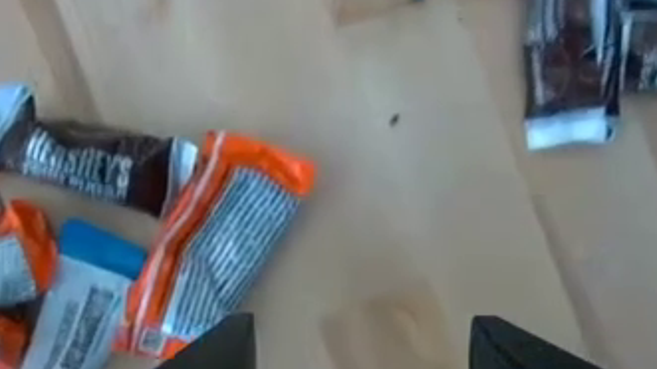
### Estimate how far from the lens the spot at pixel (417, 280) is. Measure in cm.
22.8 cm.

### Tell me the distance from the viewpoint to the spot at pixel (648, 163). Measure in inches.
9.2 in.

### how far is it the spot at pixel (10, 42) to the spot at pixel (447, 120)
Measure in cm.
15.5 cm.

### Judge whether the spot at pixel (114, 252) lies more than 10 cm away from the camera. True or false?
True.

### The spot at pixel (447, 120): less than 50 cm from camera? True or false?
True.

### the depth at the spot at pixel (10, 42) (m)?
0.224 m.

